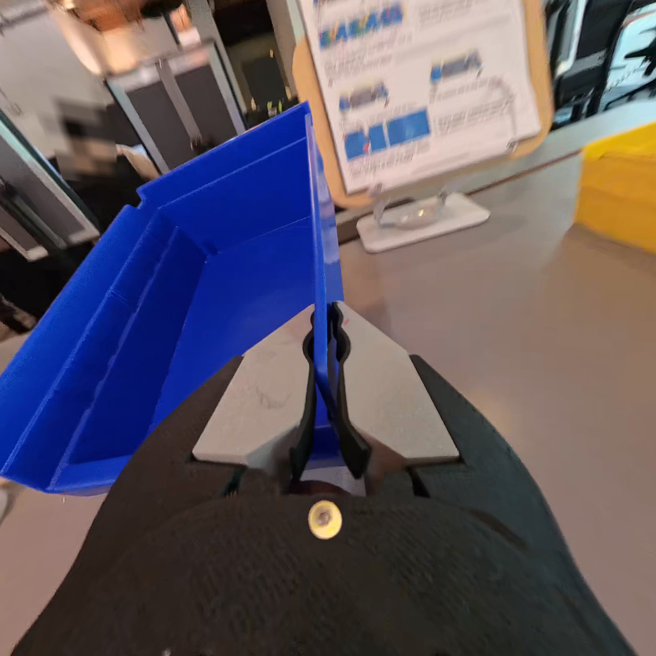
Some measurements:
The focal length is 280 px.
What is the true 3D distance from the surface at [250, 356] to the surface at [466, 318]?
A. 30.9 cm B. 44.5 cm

A.

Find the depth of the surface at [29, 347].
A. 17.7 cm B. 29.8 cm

A.

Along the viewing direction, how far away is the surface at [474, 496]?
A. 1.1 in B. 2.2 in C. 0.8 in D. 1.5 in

B.

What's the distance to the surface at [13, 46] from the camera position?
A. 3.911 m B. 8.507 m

A.

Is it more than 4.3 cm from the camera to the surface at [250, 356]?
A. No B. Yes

B.

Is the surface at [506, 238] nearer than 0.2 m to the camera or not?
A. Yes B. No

B.

